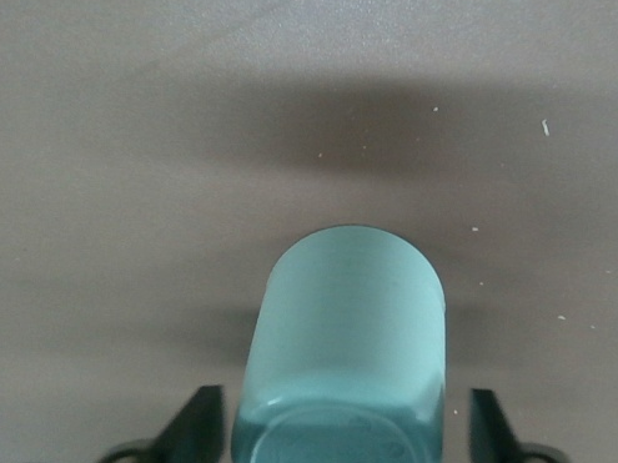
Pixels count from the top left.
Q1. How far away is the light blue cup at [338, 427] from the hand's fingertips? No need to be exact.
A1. 5 cm

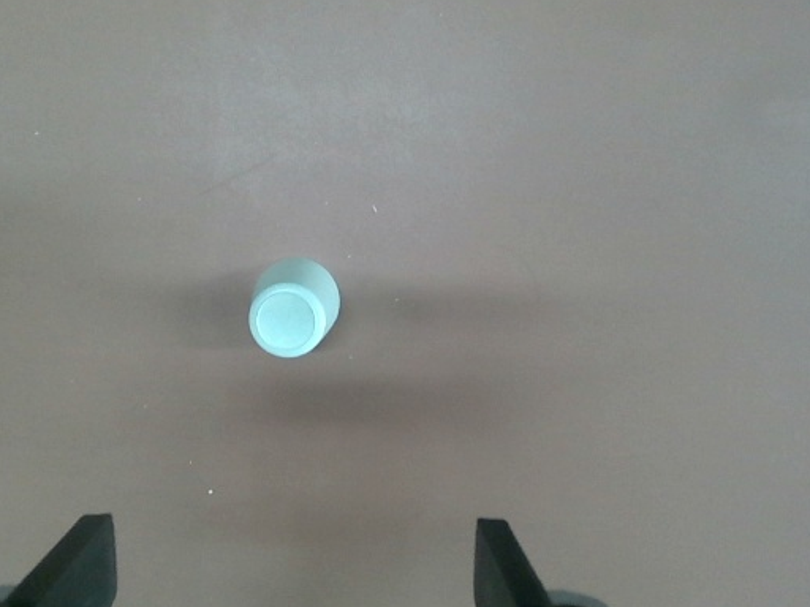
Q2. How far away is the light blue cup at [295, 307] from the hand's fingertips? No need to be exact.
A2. 29 cm

